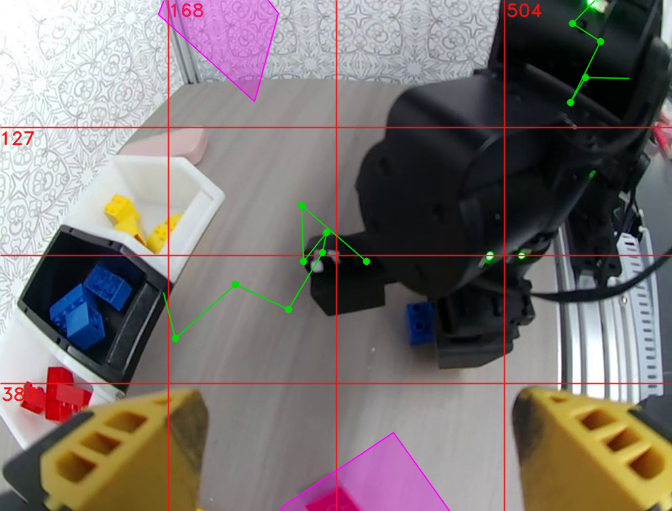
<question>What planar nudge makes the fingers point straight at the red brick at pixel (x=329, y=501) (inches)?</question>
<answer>0.7 inches left, 6.6 inches down</answer>
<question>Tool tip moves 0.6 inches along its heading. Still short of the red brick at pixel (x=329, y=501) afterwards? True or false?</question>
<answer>true</answer>
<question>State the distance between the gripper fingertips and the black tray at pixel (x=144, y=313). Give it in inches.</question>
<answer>~10.7 inches</answer>
